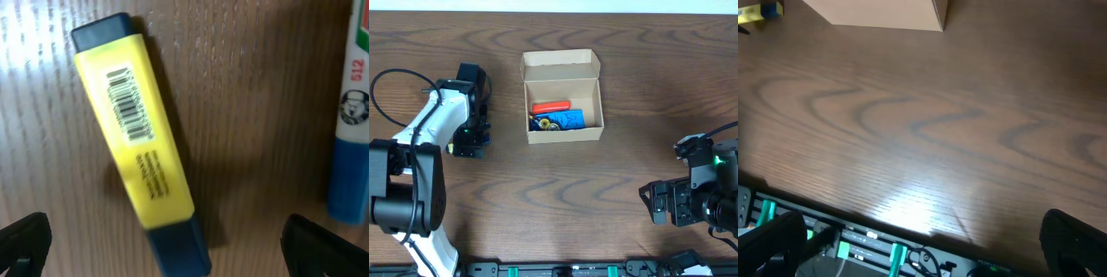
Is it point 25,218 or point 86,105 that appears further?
point 86,105

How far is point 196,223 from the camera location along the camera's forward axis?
10.8 centimetres

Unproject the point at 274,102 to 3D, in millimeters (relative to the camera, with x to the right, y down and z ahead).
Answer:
(37, -15, 106)

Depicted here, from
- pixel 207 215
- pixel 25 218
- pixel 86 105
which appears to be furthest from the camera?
pixel 207 215

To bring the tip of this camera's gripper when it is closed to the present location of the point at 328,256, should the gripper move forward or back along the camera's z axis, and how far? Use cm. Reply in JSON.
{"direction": "back", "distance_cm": 2.2}

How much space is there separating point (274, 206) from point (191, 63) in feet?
0.257

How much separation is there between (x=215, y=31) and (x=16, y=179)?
109 millimetres

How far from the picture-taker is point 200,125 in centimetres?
10.7

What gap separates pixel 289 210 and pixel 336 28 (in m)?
0.081

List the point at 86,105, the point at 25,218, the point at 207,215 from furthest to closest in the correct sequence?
the point at 207,215
the point at 86,105
the point at 25,218

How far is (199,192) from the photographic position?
11.8 cm

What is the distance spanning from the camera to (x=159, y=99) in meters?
0.090

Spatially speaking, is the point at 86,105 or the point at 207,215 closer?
the point at 86,105

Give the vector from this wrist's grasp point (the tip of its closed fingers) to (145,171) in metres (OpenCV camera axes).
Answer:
(-0.007, -0.021, 0.001)

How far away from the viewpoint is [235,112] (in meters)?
0.106

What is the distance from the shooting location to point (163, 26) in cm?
9.3

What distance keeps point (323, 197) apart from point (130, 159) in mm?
94

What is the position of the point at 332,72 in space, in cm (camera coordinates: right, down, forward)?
(5.8, -2.6, 10.3)

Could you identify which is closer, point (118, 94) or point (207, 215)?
point (118, 94)

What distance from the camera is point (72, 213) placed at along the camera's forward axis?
0.118 metres

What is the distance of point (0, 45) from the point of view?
0.296 ft

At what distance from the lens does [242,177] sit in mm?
117

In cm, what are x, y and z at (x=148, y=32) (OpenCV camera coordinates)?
(-1.4, -4.0, 9.3)

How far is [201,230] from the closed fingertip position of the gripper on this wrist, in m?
0.038

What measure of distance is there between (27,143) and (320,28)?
0.128 meters

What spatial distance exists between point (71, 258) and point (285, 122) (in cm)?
12.6

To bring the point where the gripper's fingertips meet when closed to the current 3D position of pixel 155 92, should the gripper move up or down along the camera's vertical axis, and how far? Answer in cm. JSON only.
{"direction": "up", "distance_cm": 5.0}
